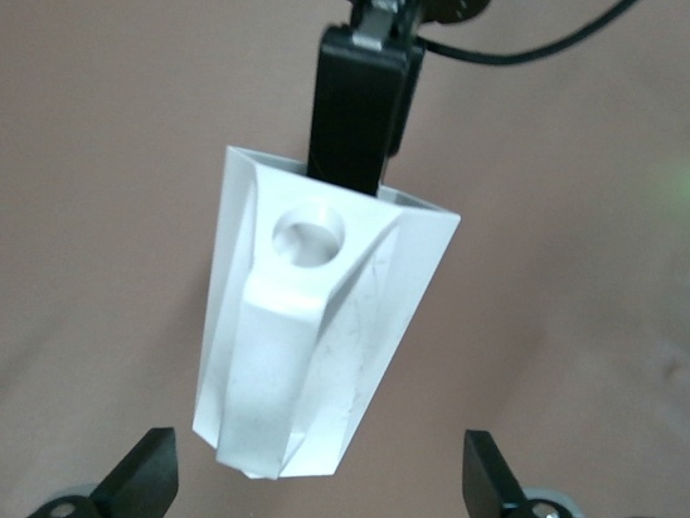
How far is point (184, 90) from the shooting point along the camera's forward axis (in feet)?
1.857

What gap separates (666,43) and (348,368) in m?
0.748

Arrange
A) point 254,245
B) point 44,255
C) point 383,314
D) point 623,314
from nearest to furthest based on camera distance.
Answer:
point 254,245 < point 383,314 < point 44,255 < point 623,314

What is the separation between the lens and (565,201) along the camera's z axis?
2.094 ft

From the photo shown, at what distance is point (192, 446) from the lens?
533 millimetres

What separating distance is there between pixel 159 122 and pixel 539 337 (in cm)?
52.6

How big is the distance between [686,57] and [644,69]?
75 millimetres

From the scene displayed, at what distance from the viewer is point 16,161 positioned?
52.9 centimetres

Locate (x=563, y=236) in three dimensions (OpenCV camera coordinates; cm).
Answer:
(28.5, -2.9, 63.3)

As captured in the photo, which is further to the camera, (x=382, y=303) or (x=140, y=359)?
(x=140, y=359)

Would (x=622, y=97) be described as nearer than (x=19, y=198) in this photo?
No

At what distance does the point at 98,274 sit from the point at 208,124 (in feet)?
0.681

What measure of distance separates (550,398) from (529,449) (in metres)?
0.069

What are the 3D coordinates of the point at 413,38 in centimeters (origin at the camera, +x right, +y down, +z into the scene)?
(2.9, -9.4, 21.1)

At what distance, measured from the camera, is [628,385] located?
0.630 m

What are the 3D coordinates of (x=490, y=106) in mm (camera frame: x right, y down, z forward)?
(187, -196, 631)

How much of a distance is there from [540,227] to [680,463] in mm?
369

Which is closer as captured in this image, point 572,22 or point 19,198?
point 19,198

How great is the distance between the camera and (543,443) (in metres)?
0.603

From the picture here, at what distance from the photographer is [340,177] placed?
22.9cm

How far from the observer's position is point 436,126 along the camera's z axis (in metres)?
0.616

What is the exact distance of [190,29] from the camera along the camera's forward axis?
0.573m

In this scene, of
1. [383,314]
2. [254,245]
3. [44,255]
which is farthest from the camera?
[44,255]
